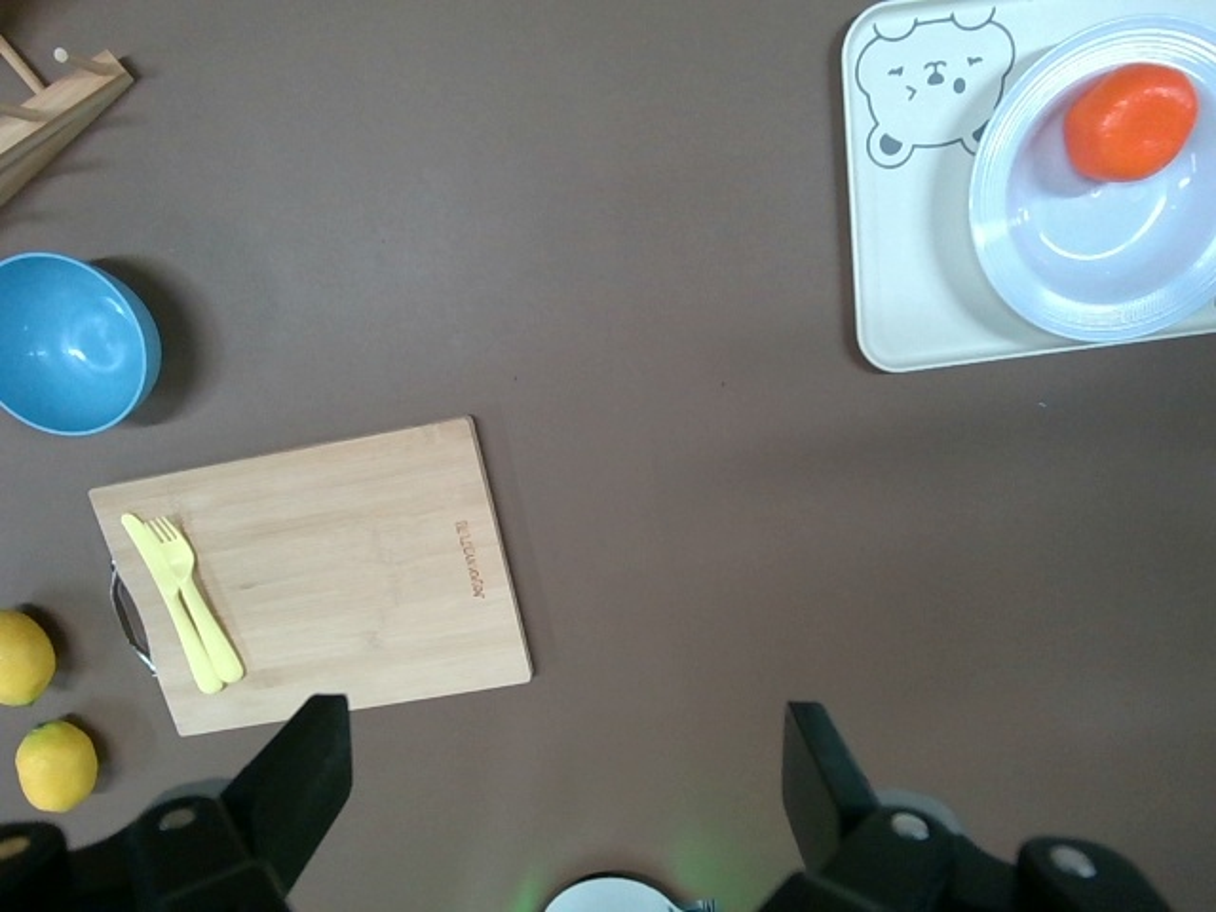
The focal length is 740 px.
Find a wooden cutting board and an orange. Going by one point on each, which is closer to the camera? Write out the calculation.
Wooden cutting board: at (352, 574), depth ≈ 62.6 cm
Orange: at (1133, 118), depth ≈ 50.2 cm
Compare the depths: 50.2 < 62.6
Closer to the camera: orange
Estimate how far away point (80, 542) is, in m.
0.637
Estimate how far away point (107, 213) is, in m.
0.573
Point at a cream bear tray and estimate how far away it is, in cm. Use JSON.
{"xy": [931, 65], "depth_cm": 53.6}
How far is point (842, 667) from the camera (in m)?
0.652
